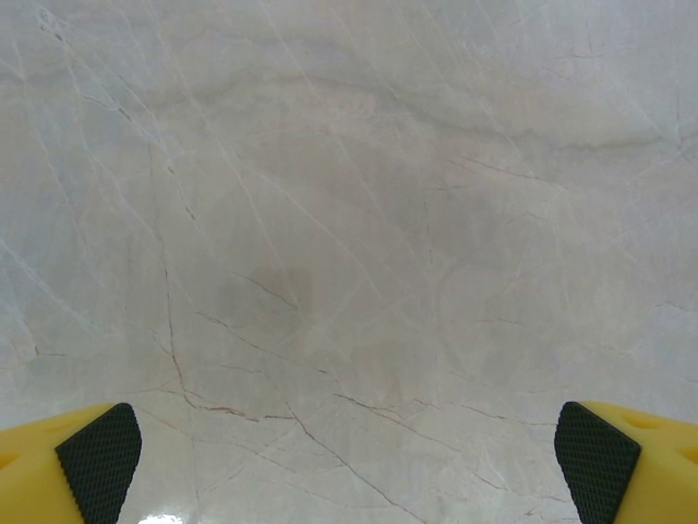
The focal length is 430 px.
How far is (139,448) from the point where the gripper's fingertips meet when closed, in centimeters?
4.7

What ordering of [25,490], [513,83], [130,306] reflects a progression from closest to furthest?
[25,490]
[130,306]
[513,83]

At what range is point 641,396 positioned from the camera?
0.17 metres

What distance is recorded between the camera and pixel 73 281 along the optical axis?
0.13 metres

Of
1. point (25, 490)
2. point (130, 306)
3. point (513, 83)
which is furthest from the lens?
point (513, 83)

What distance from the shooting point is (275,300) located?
0.14 m

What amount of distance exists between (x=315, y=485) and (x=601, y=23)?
0.21 m

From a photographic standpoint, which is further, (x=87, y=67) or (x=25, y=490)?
(x=87, y=67)

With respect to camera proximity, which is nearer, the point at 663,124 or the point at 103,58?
the point at 103,58

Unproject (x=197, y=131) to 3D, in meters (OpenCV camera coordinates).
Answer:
(-0.049, -0.045, 0.144)

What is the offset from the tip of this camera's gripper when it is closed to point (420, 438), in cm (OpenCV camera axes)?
(2.6, 2.5, 5.5)

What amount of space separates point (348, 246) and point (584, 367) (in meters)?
0.10

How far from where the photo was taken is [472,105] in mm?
163

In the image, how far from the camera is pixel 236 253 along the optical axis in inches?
5.62

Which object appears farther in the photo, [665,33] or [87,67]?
[665,33]

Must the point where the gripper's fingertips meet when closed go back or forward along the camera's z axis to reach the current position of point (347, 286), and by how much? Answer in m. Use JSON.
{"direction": "forward", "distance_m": 0.056}

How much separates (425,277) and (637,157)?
10.5cm

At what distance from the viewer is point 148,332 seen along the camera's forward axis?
13.6cm

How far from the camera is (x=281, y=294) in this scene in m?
0.14

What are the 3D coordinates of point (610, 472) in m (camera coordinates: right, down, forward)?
(0.048, 0.037, 0.076)

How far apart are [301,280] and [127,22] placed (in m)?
0.10

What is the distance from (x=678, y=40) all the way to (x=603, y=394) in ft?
0.50

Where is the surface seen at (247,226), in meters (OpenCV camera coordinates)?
(-0.032, -0.012, 0.144)

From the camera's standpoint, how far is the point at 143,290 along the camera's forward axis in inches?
5.38

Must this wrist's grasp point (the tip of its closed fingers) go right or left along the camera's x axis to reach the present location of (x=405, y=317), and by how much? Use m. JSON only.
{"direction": "right", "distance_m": 0.021}

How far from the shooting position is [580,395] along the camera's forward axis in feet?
0.53
